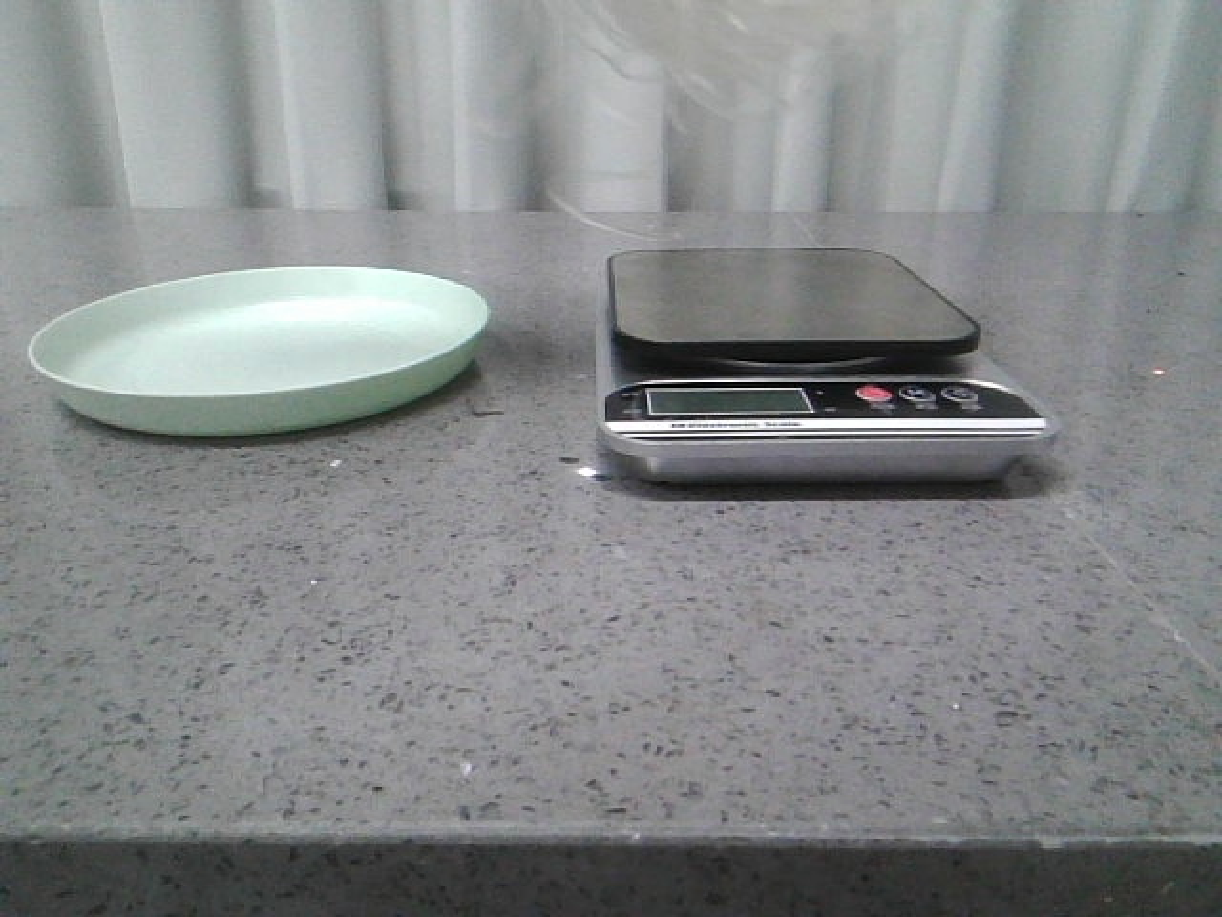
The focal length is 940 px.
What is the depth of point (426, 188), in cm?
81.8
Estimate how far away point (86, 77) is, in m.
0.812
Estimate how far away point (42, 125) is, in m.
0.771
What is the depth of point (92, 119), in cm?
81.7
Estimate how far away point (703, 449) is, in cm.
28.6
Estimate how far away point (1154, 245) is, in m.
0.774
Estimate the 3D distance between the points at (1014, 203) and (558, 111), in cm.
40.4
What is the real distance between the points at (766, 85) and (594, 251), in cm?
19.5
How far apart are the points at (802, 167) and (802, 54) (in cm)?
8.3
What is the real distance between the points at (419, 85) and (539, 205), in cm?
14.0
